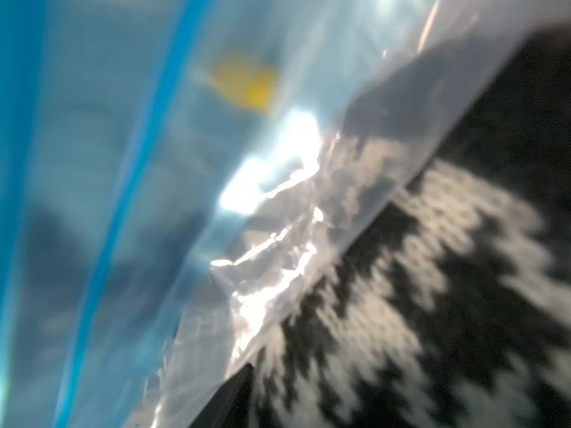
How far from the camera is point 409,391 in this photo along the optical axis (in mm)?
52

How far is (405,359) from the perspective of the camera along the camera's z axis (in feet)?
0.180

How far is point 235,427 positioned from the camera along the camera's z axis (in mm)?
76

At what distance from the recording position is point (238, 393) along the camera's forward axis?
0.079m

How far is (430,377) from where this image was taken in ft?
0.164

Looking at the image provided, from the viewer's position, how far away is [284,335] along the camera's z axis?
8.5cm
